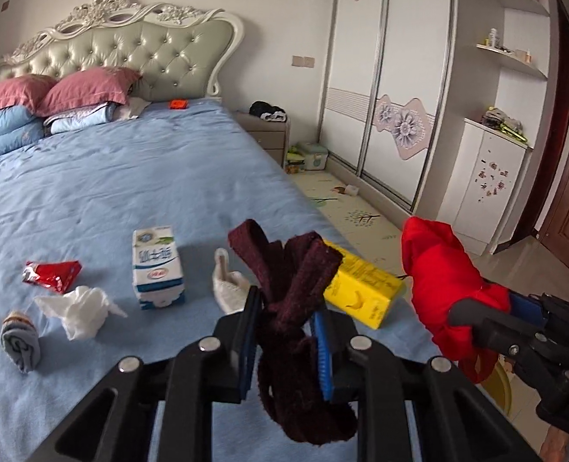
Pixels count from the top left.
| the white sock at <229, 284> to the yellow box at <364, 288> straight line | 13.1 centimetres |
| depth to the blue bed at <110, 180> | 51.4 centimetres |
| the yellow box at <364, 288> camera distance | 24.8 centimetres |
| measured depth of the blue-and-white milk carton at <158, 269> | 25.1 centimetres |
| measured depth of the dark maroon cloth at <292, 284> | 10.7 centimetres |
| lens-to-white sock at <229, 284> distance | 25.2 centimetres |
| greater camera distance (the crumpled white tissue at <79, 310>, pixel <358, 72>) | pixel <358, 72> |
| lens-to-pixel <182, 263> distance | 32.2 centimetres |
